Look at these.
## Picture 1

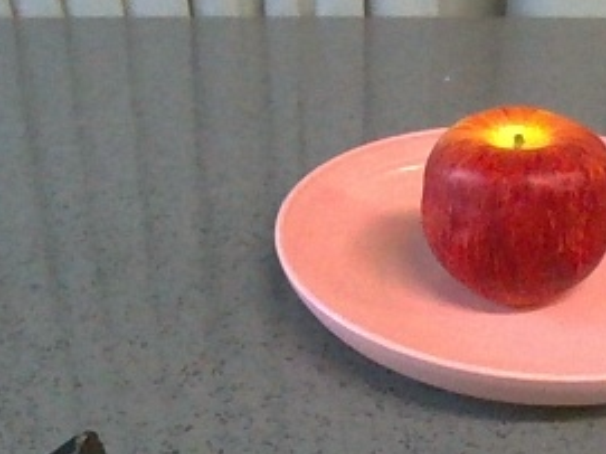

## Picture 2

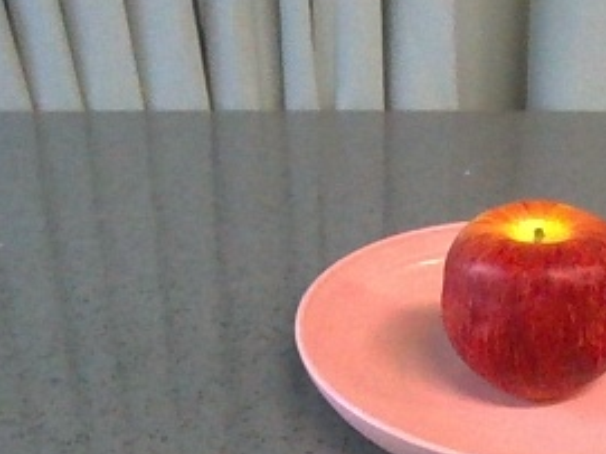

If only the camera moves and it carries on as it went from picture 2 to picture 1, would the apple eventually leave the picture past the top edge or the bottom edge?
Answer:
The top edge
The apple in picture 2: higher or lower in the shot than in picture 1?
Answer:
Lower
